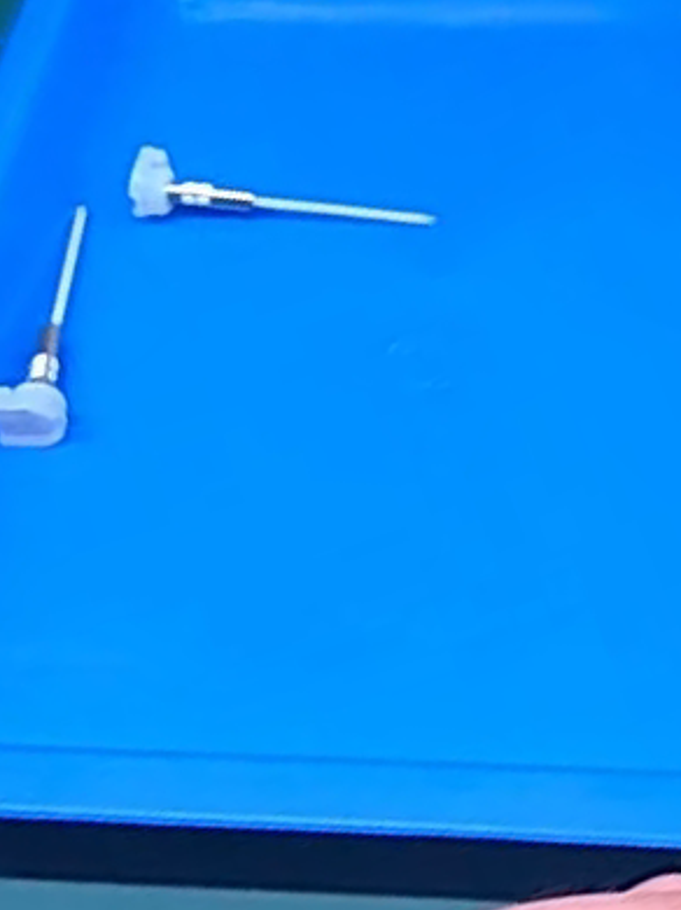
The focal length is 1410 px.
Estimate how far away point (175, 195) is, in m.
0.399
